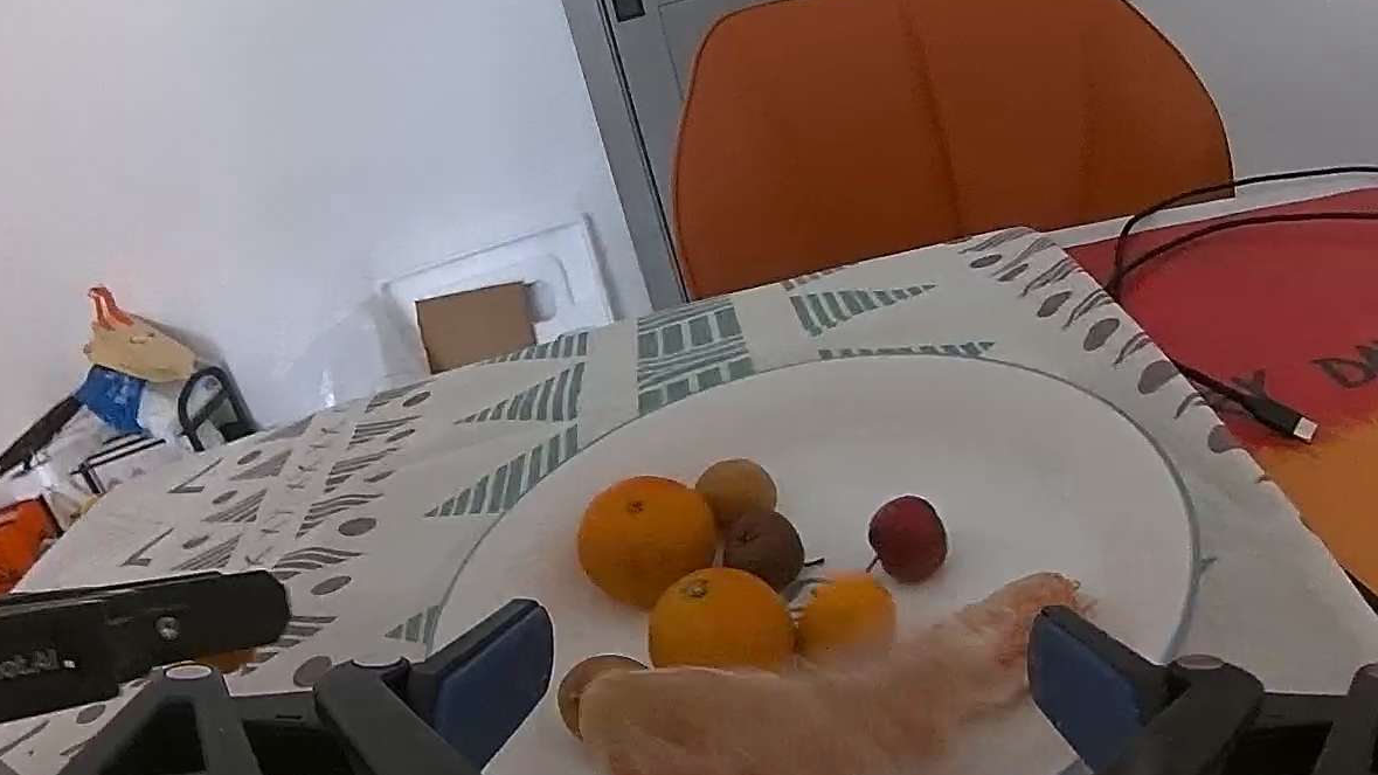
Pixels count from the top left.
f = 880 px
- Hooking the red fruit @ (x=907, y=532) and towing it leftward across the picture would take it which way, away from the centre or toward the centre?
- Toward the centre
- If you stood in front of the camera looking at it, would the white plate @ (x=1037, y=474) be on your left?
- Yes
